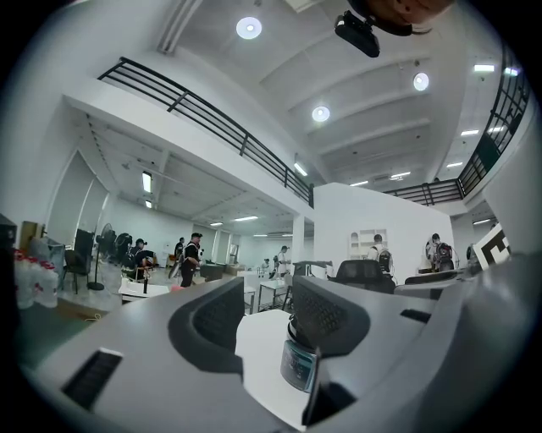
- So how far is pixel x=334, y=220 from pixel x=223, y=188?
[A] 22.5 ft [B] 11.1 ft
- [B] 11.1 ft
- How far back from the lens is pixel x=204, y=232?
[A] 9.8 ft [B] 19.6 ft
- [B] 19.6 ft
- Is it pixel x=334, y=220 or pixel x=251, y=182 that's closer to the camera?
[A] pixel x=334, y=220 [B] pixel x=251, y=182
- [B] pixel x=251, y=182
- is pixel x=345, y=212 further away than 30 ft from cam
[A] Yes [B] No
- [B] No
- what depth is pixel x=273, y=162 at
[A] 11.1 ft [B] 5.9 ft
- [A] 11.1 ft
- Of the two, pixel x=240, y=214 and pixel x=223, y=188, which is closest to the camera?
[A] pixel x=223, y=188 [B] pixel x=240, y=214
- [A] pixel x=223, y=188
